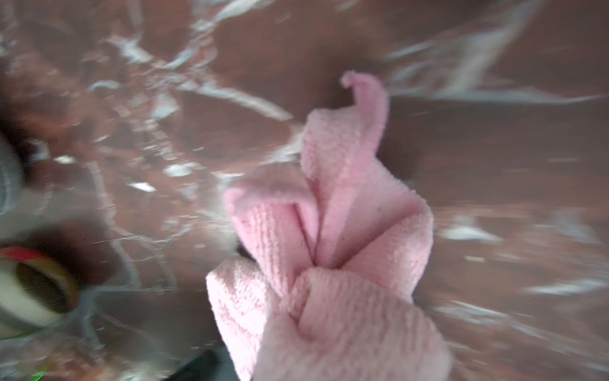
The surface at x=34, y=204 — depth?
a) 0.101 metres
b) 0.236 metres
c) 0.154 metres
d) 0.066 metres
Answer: c
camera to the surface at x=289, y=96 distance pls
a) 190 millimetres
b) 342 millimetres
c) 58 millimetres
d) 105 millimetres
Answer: d
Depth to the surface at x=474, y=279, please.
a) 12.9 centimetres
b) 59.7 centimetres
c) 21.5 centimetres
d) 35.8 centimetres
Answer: a
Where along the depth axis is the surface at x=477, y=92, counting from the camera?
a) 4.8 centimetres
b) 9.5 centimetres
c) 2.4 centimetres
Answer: b
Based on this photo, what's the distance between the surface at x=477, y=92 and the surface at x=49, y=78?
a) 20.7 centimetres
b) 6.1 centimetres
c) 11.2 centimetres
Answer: a
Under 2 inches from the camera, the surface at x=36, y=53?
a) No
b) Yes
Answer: a
